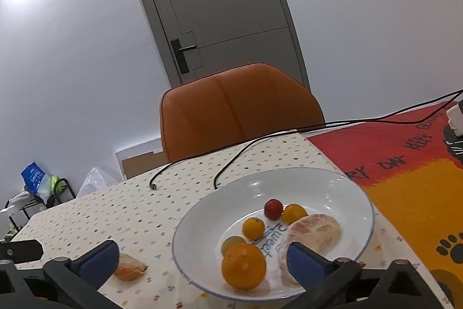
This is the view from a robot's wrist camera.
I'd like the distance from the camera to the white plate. 312 mm
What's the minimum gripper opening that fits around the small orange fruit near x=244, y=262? 37 mm
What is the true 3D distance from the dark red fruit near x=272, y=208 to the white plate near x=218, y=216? 64 mm
